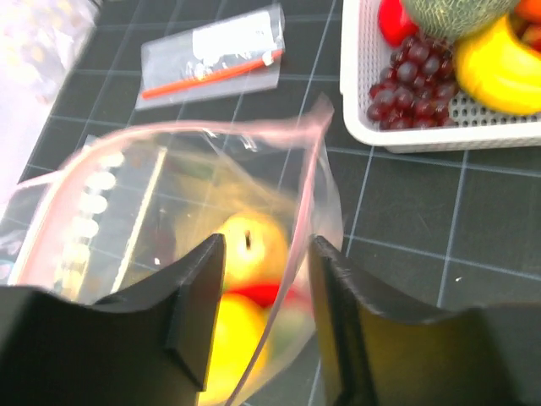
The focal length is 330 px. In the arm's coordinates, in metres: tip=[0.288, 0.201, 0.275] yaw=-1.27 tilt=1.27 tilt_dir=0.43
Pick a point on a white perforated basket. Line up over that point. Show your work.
White perforated basket: at (485, 128)
Going straight down, the gripper lands at: (350, 295)
Offset right in the picture ≈ 0.139 m
Offset up in the picture ≈ 0.123 m
Picture right, in the arm's axes = (cos(yaw), sin(yaw)) = (cos(-1.27), sin(-1.27)) = (0.296, -0.955)
Picture up, in the arm's axes = (-sin(yaw), cos(yaw)) = (0.955, 0.296)
Move = offset right × picture right + offset up × picture up = 0.139 × (0.296, -0.955) + 0.123 × (0.955, 0.296) = (0.159, -0.096) m
Goal = tip + move = (0.288, 0.201) + (0.159, -0.096) = (0.447, 0.105) m
Distance to move = √(0.159² + (-0.096)²) = 0.186 m
Lined up already (within 0.02 m)? 0.186 ≥ 0.02, so no
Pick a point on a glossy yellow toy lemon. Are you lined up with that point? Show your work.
Glossy yellow toy lemon: at (239, 327)
Going straight down, the gripper lands at: (350, 295)
Offset right in the picture ≈ -0.061 m
Offset up in the picture ≈ -0.035 m
Picture right, in the arm's axes = (cos(yaw), sin(yaw)) = (cos(-1.27), sin(-1.27)) = (0.296, -0.955)
Picture up, in the arm's axes = (-sin(yaw), cos(yaw)) = (0.955, 0.296)
Move = offset right × picture right + offset up × picture up = -0.061 × (0.296, -0.955) + (-0.035) × (0.955, 0.296) = (-0.051, 0.048) m
Goal = tip + move = (0.288, 0.201) + (-0.051, 0.048) = (0.237, 0.249) m
Distance to move = √((-0.051)² + 0.048²) = 0.070 m
Lined up (within 0.02 m)? 0.070 ≥ 0.02, so no
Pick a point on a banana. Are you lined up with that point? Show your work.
Banana: at (496, 69)
Going straight down, the gripper lands at: (350, 295)
Offset right in the picture ≈ 0.170 m
Offset up in the picture ≈ 0.203 m
Picture right, in the arm's axes = (cos(yaw), sin(yaw)) = (cos(-1.27), sin(-1.27)) = (0.296, -0.955)
Picture up, in the arm's axes = (-sin(yaw), cos(yaw)) = (0.955, 0.296)
Move = offset right × picture right + offset up × picture up = 0.170 × (0.296, -0.955) + 0.203 × (0.955, 0.296) = (0.244, -0.102) m
Goal = tip + move = (0.288, 0.201) + (0.244, -0.102) = (0.532, 0.099) m
Distance to move = √(0.244² + (-0.102)²) = 0.264 m
Lined up (within 0.02 m)? 0.264 ≥ 0.02, so no
